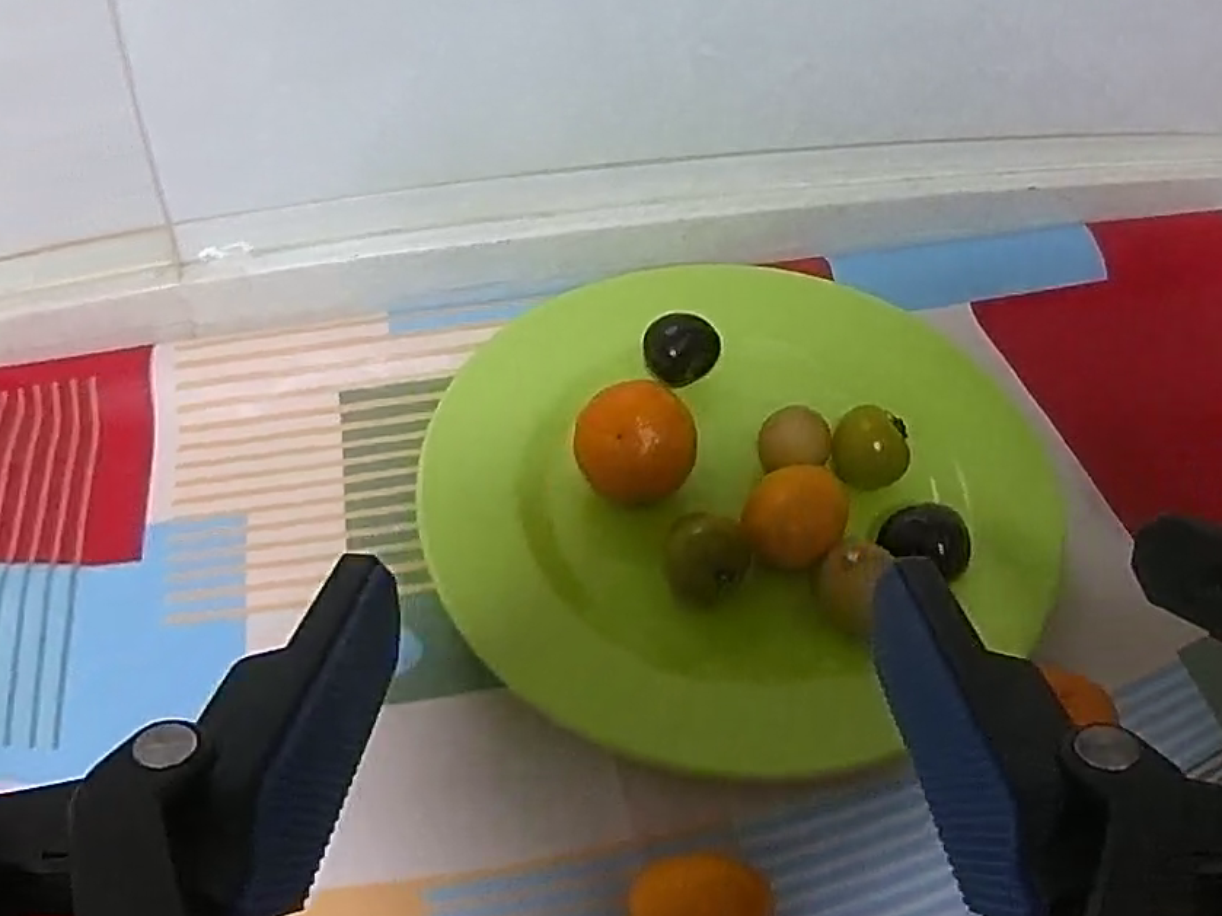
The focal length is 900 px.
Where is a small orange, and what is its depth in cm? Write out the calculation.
Location: (632, 434)
Edge pixels: (601, 390), (671, 494)
Size in the image = √((671 − 601)² + (494 − 390)²) = 125 px
Real size ≈ 4.1 cm
Distance = focal length × real size / size in the image = 900 × 4.1 / 125 = 29.5 cm
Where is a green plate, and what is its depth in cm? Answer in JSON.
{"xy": [544, 573], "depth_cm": 27.2}
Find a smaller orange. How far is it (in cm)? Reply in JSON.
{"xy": [698, 907], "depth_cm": 18.1}
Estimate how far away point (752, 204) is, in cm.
37.6
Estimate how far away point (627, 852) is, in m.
0.214
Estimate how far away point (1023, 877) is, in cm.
6.2
